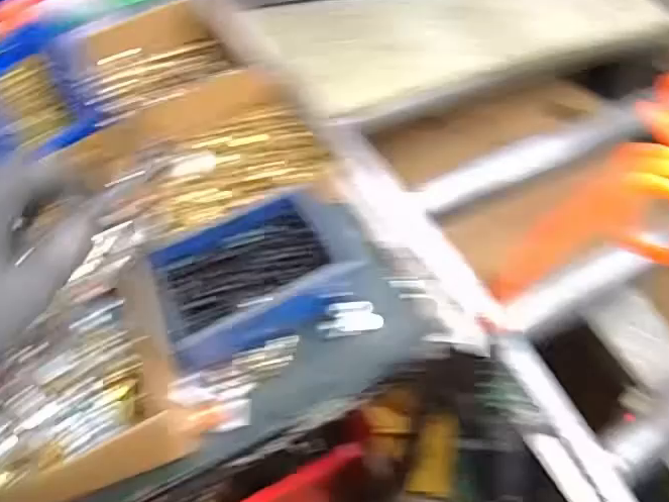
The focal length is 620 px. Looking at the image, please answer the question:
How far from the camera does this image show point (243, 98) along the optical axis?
569 millimetres

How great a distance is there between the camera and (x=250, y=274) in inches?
17.85

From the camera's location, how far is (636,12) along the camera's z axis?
835mm

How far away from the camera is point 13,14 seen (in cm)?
69.9

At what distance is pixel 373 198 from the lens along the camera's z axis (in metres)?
0.568
